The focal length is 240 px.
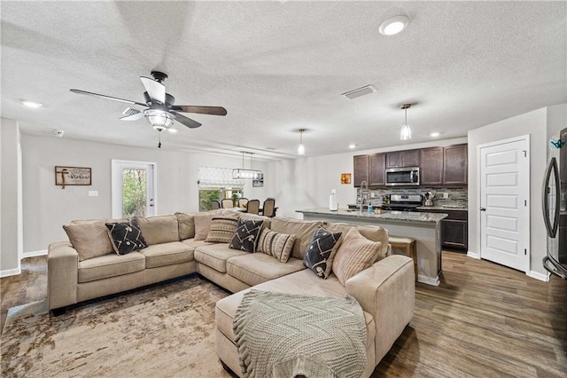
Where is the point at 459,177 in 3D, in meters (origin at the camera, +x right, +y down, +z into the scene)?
(3.61, -0.23, 4.84)

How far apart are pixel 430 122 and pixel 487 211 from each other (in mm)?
1909

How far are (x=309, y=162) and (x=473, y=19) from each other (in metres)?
6.42

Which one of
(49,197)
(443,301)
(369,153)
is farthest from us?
(369,153)

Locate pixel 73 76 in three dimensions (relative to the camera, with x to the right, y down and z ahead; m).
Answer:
(-2.02, -1.07, 2.26)

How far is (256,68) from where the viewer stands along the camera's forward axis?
2115 millimetres

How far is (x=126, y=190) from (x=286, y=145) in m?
4.00

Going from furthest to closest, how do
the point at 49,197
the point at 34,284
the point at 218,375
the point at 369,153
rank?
the point at 369,153 → the point at 49,197 → the point at 34,284 → the point at 218,375

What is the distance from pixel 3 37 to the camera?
1.67 metres

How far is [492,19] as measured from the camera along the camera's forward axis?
4.97 ft

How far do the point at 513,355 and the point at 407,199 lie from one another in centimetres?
403

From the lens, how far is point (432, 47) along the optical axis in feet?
5.90

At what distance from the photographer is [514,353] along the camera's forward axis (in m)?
1.83

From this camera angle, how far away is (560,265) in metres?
2.10

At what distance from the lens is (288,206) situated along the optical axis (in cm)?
866

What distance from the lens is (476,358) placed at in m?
1.79

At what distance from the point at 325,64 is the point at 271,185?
7201 millimetres

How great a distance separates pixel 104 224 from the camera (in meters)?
3.11

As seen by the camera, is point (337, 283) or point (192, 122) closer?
point (337, 283)

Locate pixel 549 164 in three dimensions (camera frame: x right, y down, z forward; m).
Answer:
(2.61, -0.24, 2.31)

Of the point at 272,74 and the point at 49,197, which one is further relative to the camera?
the point at 49,197

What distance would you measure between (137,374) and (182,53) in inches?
94.4
